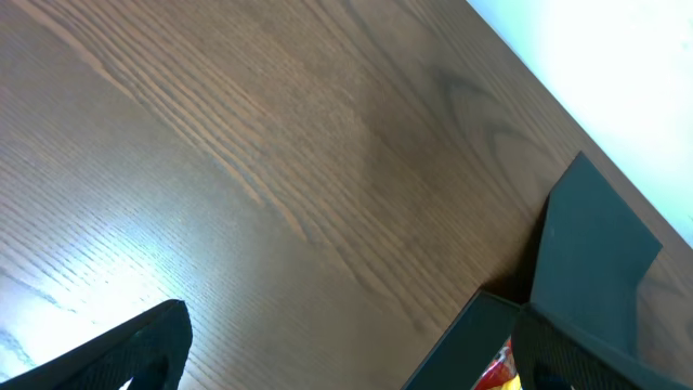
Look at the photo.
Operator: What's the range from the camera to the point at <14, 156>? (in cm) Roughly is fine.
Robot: Approximately 32 centimeters.
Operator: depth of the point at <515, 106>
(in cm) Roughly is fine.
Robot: Approximately 45 centimeters.
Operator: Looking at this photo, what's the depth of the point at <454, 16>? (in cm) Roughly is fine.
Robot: Approximately 43 centimeters.
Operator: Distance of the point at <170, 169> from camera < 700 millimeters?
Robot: Yes.
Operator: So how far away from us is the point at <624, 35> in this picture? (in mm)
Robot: Approximately 382 millimeters.
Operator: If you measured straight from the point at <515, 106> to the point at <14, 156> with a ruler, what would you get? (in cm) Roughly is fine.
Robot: Approximately 55 centimeters.
